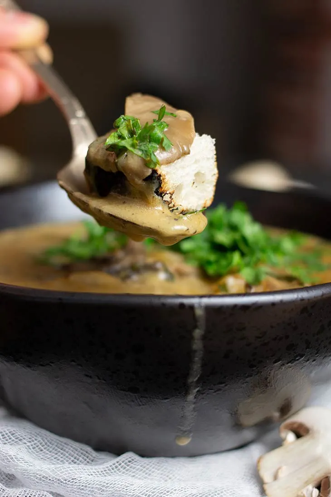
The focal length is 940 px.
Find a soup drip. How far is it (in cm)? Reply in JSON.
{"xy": [192, 378], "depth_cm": 28.7}
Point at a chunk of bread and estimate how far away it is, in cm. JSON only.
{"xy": [190, 177], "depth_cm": 31.4}
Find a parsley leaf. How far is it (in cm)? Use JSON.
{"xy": [140, 136], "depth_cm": 29.7}
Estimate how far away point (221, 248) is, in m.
0.389
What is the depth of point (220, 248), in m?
0.389
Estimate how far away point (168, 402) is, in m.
0.292
